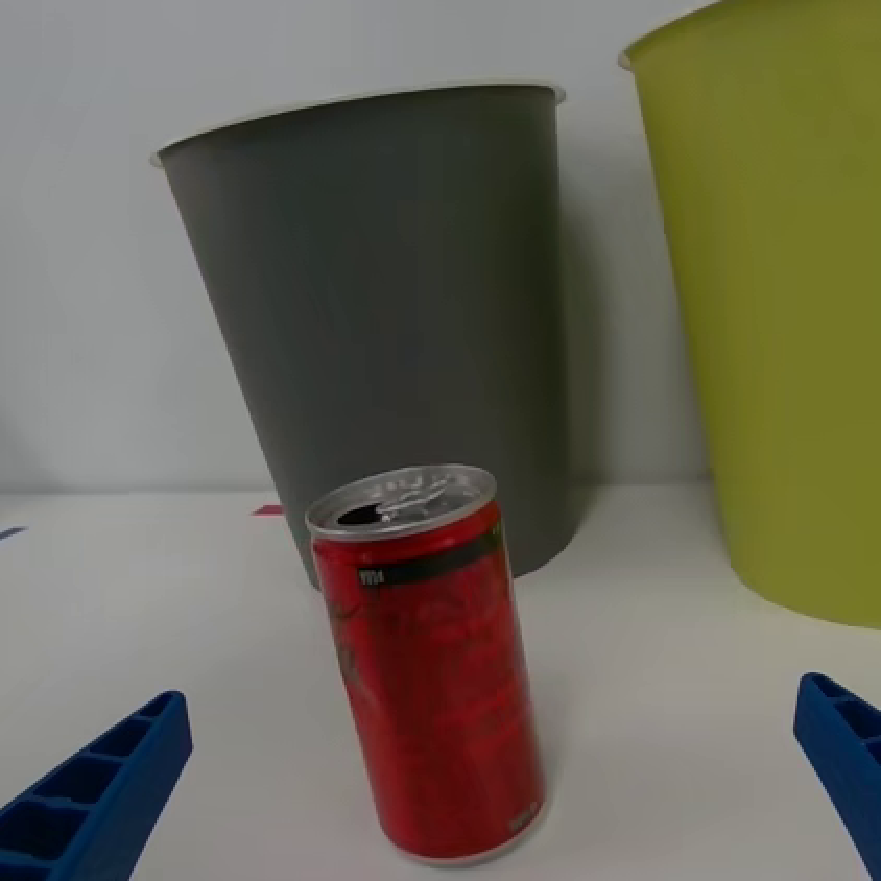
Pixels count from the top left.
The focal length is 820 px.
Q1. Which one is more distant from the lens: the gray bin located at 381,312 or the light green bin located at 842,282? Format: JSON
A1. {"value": "gray bin"}

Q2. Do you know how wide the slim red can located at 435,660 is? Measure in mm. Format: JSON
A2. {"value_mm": 50}

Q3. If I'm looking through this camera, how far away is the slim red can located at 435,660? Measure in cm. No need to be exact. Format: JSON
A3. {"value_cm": 21}

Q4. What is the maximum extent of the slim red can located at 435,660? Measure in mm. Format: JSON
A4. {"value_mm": 112}

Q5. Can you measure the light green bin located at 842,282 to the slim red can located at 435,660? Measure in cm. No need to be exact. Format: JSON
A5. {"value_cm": 18}

